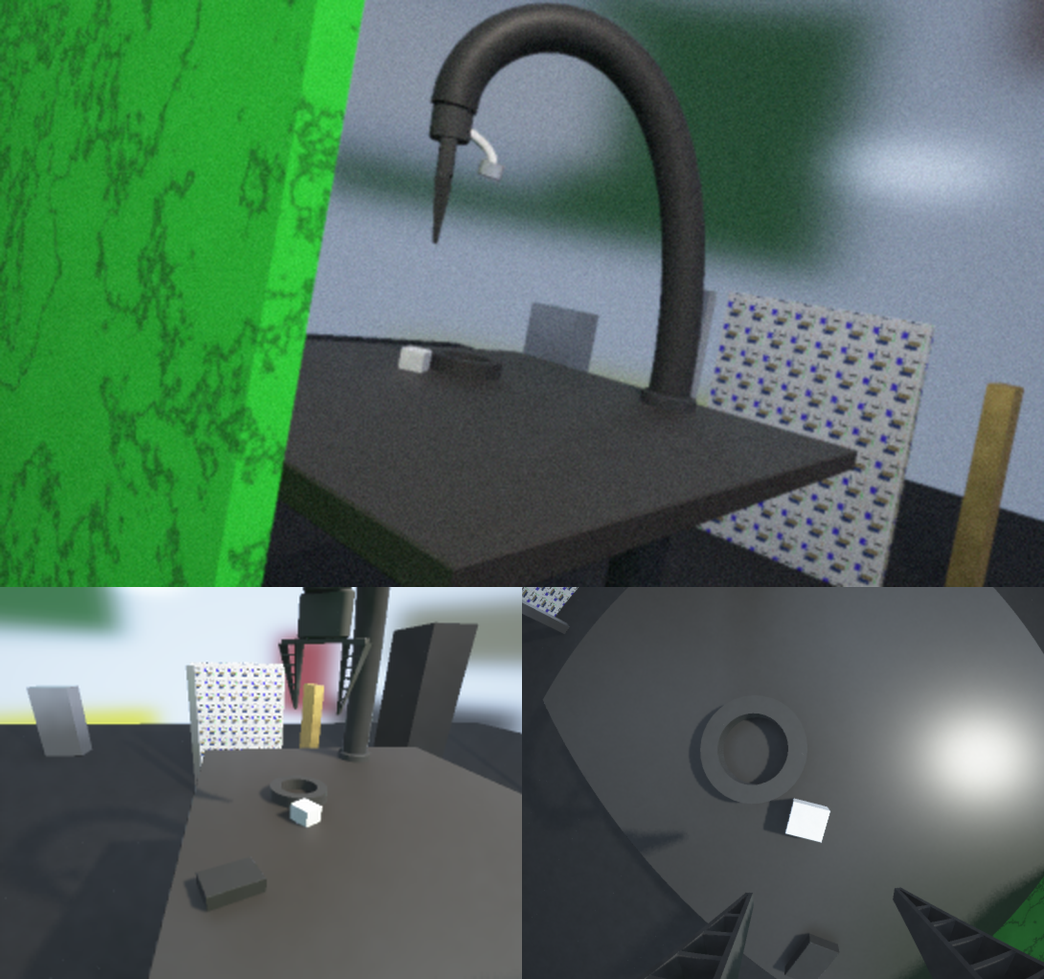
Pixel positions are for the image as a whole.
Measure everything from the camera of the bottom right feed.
Operator: which one is more distant the surface at (611, 891) or the surface at (722, 752)
Robot: The surface at (611, 891)
Operator: Find the depth of the block at (807, 820).
Robot: Approx. 266 millimetres
Operator: Of the surface at (989, 917) and the surface at (609, 910), which is a longer way from the camera?
Robot: The surface at (609, 910)
Operator: What's the distance to the surface at (1001, 786) from the camera position?
Robot: Approx. 276 millimetres
Operator: Distance of the surface at (1027, 664) from the lens?
Robot: Approx. 258 millimetres
Operator: How far is the surface at (970, 865) from where the picture was taken?
Robot: Approx. 285 millimetres
